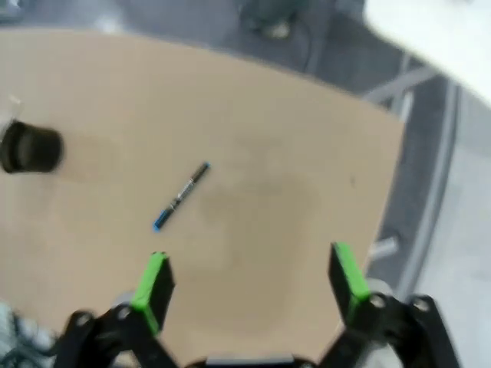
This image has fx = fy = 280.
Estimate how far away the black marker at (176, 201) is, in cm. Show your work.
True span ≈ 13.2 cm
Endpoints: (154, 229), (207, 163)
Apparent span = √((207 - 154)² + (229 - 163)²) = 85 px
Distance from the camera = focal length × true span / apparent span = 280 × 13.2 / 85 = 43.5 cm
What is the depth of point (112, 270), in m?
0.416
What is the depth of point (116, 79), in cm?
40.5
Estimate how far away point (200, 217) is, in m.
0.422
